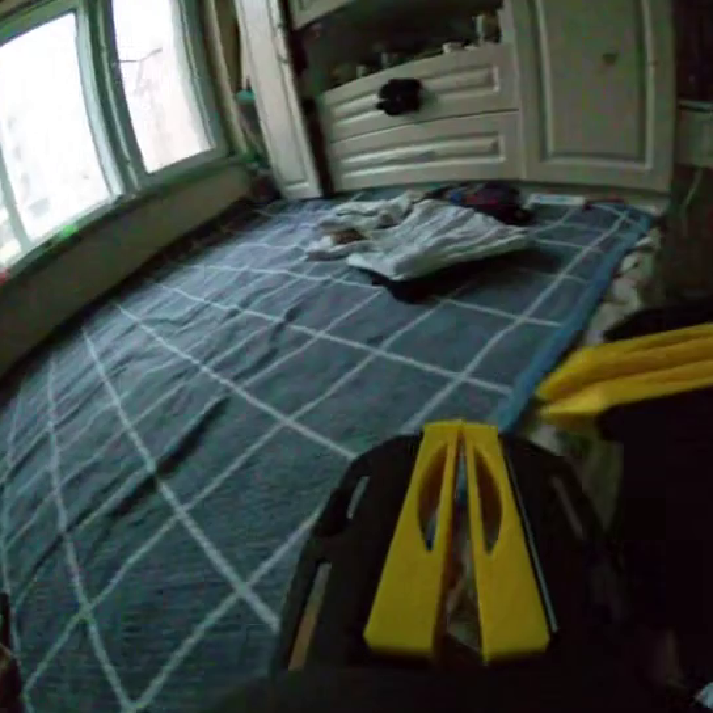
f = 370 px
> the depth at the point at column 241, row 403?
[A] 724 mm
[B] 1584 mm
[A]
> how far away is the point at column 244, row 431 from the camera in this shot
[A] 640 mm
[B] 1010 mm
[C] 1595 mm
[A]
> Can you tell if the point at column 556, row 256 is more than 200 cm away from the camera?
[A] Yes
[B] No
[B]
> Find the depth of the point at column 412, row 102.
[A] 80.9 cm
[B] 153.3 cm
[B]
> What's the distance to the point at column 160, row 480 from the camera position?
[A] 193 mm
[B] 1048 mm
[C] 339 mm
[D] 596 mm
[D]
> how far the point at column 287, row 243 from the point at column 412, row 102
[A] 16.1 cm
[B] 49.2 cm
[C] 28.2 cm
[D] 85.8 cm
[D]
